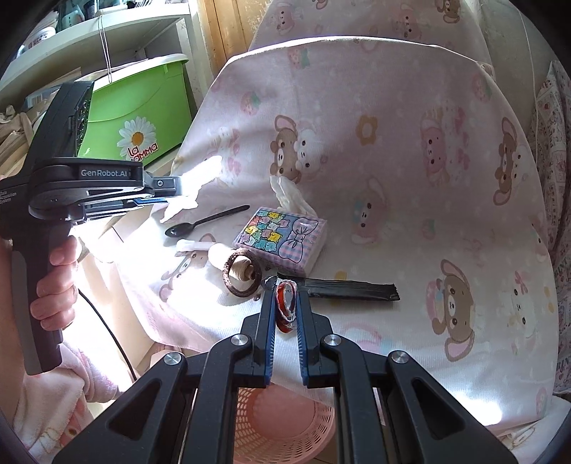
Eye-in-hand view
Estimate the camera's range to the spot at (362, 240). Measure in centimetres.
about 21.6 centimetres
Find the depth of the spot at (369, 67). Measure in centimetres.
about 15.0 centimetres
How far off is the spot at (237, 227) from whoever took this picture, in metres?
about 0.260 metres
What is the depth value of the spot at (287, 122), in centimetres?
about 21.9 centimetres
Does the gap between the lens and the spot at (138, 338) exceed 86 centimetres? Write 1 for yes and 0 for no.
0
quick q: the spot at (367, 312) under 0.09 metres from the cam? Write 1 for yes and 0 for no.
0
